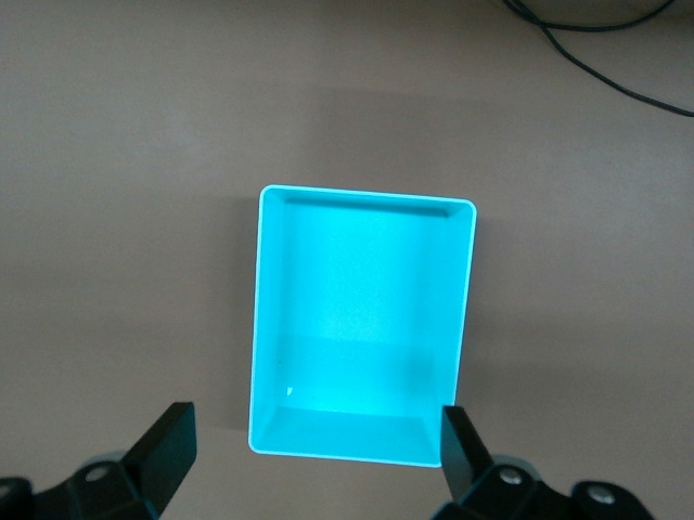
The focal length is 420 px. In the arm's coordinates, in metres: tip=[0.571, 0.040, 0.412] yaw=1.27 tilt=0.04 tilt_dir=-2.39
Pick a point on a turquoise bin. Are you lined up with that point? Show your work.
Turquoise bin: at (362, 271)
Where the gripper would land: (349, 275)
Gap right in the picture ≈ 0.018 m
Gap up in the picture ≈ 0.006 m
Picture right, in the arm's axes = (cos(yaw), sin(yaw)) = (cos(1.27), sin(1.27)) = (0.296, 0.955)
Picture up, in the arm's axes = (-sin(yaw), cos(yaw)) = (-0.955, 0.296)
Move = gap right · picture right + gap up · picture up = 0.018 · (0.296, 0.955) + 0.006 · (-0.955, 0.296) = (0.000, 0.019) m
Target = tip + move = (0.571, 0.040) + (0.000, 0.019) = (0.571, 0.059) m
Length of the move = √(0.000² + 0.019²) = 0.019 m
Lined up (within 0.02 m)? 0.019 < 0.02, so yes
